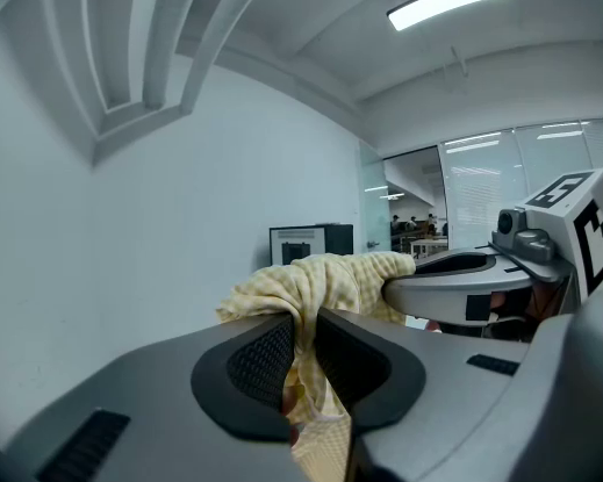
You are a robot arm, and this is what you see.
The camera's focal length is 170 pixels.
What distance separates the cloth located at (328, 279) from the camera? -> 0.12m.
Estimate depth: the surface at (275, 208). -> 1.32m.
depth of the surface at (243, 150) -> 1.12m.
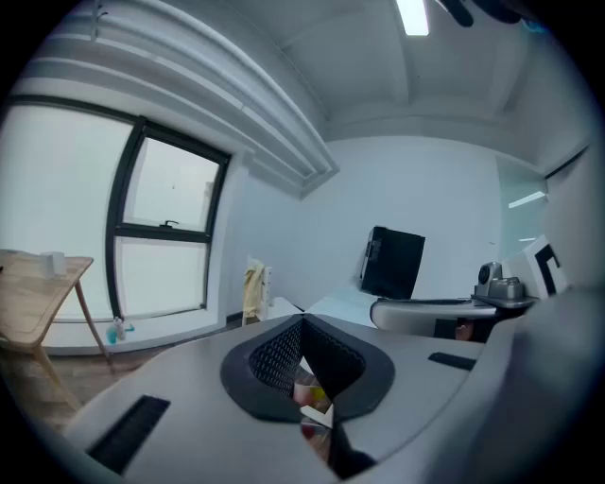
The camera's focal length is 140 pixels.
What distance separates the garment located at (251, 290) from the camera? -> 0.90m.
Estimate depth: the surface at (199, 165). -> 1.10m.
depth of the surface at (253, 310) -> 0.90m.
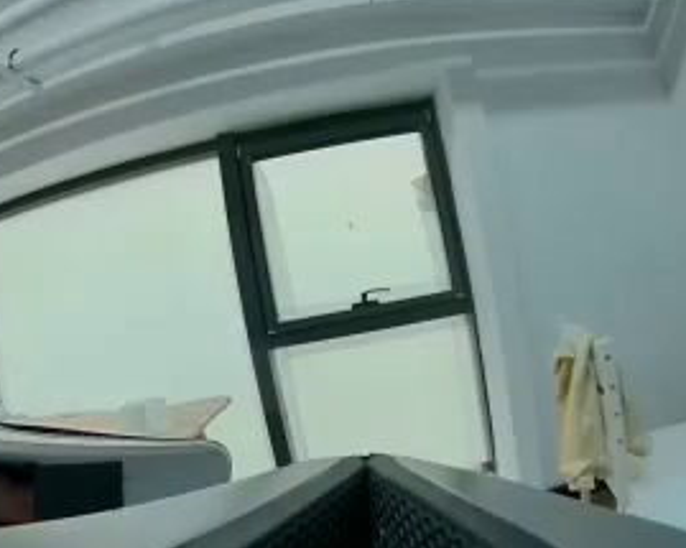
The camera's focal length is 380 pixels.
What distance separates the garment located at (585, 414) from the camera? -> 0.76m.
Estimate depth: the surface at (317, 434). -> 1.64m.
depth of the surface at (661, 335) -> 1.29m.
